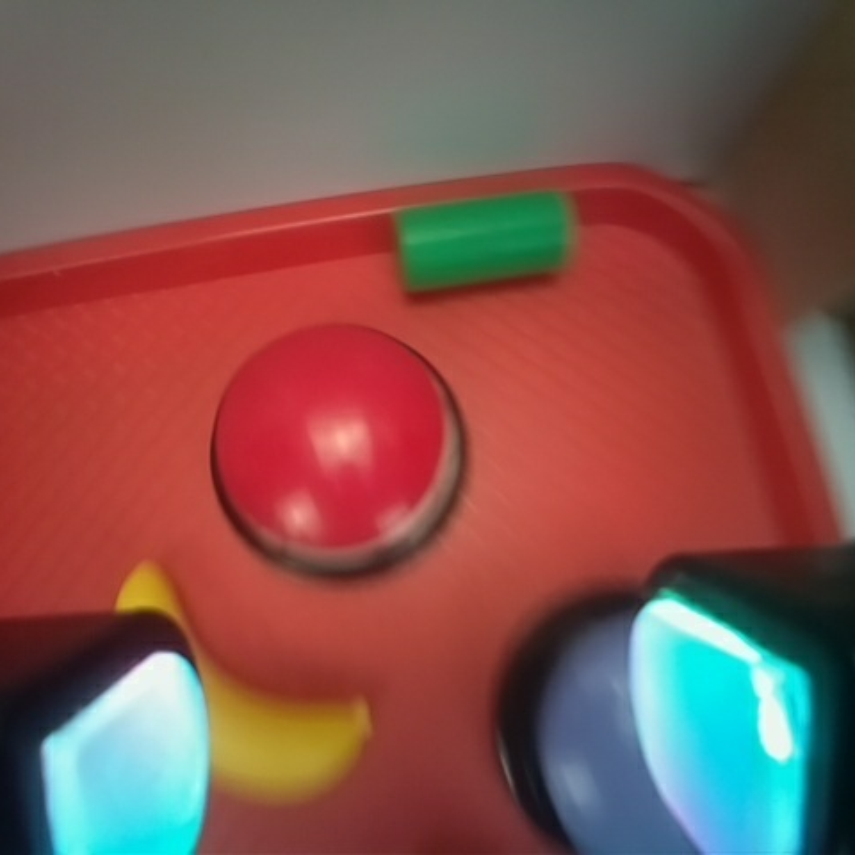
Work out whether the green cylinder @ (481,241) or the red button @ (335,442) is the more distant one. the green cylinder
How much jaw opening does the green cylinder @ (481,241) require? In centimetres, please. 2.9 cm
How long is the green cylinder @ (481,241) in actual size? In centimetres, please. 6.1 cm
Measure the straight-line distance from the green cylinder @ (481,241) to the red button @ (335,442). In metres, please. 0.088 m
